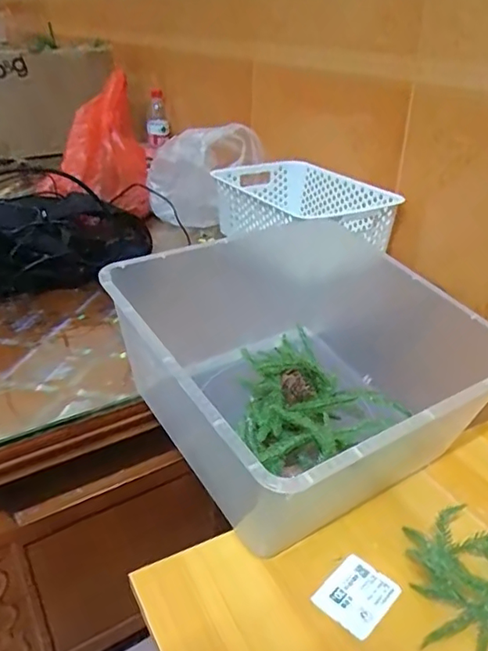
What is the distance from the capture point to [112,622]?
0.792m

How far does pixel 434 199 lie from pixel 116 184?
62.4 cm

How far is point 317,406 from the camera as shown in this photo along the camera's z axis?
53.0 centimetres

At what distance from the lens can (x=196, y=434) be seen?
2.204ft

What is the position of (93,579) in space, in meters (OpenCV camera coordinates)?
(-0.205, 0.346, 0.740)

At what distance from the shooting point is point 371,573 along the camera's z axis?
0.446 metres

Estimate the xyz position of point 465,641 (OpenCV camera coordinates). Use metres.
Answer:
(0.162, 0.231, 0.393)

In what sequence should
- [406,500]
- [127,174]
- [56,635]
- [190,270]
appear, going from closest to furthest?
1. [406,500]
2. [190,270]
3. [56,635]
4. [127,174]

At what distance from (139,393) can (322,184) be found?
66.5cm

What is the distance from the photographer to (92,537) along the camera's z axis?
0.700m

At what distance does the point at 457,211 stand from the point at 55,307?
614mm

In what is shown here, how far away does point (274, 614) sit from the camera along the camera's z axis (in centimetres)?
41.3

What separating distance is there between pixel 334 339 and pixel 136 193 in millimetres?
539

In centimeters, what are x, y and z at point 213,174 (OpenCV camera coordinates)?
(-5.8, -28.1, 102.9)

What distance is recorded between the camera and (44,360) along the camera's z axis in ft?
2.235

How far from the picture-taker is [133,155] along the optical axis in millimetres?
1135

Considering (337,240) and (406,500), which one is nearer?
(406,500)

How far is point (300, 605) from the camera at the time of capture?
1.383 ft

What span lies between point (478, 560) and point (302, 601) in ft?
0.495

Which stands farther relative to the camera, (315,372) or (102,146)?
(102,146)

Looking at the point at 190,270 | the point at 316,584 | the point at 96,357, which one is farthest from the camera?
the point at 96,357

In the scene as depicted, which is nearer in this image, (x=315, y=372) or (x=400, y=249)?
(x=315, y=372)

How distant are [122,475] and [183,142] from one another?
671mm
